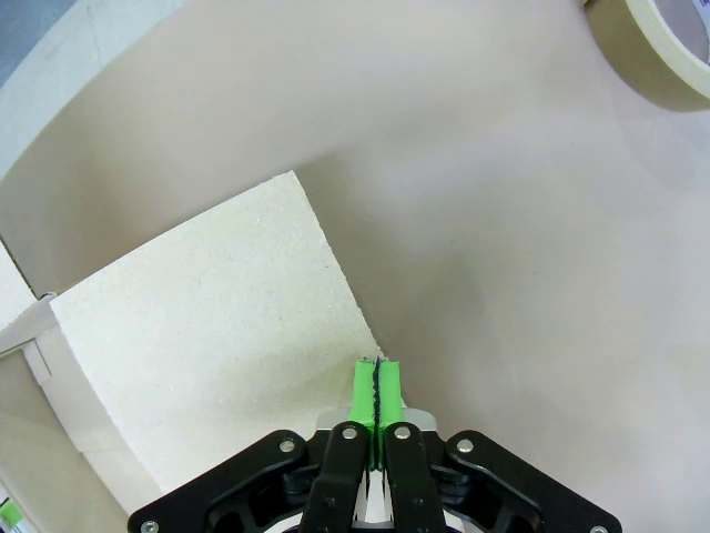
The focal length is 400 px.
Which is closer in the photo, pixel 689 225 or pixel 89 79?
pixel 689 225

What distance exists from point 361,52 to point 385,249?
0.109 metres

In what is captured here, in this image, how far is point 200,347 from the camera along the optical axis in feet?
0.475

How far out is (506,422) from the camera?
0.233 meters

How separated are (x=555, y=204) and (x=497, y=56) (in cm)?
8.6

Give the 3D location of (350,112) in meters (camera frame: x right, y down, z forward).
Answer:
(-0.003, -0.087, 0.202)

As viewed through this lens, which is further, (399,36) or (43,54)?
(43,54)

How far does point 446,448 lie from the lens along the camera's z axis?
0.096m

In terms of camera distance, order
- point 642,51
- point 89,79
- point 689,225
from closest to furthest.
point 642,51 < point 689,225 < point 89,79

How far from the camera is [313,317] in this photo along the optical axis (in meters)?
0.145

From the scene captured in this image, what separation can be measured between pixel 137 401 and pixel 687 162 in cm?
31.3

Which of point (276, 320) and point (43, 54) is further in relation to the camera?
point (43, 54)

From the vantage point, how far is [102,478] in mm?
322

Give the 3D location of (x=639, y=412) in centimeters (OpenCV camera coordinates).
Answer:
(19.5, 9.4, 21.6)

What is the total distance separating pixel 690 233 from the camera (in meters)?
0.183

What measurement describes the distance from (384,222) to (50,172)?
0.860 ft

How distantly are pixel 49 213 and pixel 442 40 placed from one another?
1.010ft

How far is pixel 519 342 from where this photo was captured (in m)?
0.219

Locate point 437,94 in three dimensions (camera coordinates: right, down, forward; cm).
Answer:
(4.3, -9.4, 19.3)

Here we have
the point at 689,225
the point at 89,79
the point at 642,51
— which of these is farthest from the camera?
the point at 89,79

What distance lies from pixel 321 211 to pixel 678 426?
29.8 cm

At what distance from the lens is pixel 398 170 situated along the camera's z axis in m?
0.207

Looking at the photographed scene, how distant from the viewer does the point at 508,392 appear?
0.228 metres
